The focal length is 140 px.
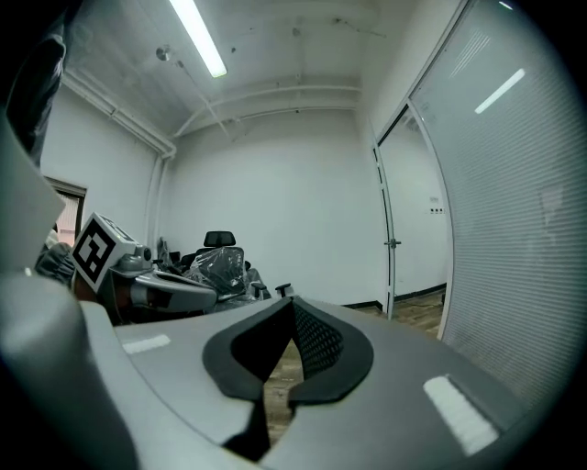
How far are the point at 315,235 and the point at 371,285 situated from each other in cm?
108.1

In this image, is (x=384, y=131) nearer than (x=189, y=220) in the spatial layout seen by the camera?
Yes

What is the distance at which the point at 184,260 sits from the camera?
71.98 inches

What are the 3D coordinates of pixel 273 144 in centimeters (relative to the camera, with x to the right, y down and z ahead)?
(-33.9, -142.8, 201.8)

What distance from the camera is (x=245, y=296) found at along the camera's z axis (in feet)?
4.21

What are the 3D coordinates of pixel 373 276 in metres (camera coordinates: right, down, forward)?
(1.124, 0.630, 1.765)

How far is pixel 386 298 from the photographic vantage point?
152.8 centimetres

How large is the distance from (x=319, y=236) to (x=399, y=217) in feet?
3.35

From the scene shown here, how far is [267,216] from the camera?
1.94 metres

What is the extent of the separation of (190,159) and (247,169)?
1331 millimetres

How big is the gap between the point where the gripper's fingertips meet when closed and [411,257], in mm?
1684

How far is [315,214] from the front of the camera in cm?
189.4

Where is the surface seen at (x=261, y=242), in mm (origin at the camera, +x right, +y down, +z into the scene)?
(-464, 146, 1924)

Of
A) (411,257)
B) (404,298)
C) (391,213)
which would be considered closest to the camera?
(391,213)

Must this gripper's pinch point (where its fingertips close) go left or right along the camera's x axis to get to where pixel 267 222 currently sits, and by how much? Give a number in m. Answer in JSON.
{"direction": "left", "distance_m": 0.380}

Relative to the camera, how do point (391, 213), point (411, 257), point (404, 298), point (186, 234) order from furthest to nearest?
point (186, 234) → point (404, 298) → point (411, 257) → point (391, 213)

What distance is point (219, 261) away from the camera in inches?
50.91

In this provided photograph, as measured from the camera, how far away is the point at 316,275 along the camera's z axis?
183.5 centimetres

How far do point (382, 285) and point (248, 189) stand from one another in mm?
2374

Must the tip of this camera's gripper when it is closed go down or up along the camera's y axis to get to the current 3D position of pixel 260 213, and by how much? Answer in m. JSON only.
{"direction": "up", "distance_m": 0.328}

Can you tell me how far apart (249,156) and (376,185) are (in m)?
1.98

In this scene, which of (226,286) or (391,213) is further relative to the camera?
(226,286)

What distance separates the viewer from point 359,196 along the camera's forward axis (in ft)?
6.11

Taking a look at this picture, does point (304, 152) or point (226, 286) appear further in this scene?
point (304, 152)

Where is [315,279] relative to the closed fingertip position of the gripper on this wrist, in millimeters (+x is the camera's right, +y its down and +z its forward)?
(287, 593, 1727)

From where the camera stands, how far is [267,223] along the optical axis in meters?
1.94

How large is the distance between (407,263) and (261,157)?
247.0 cm
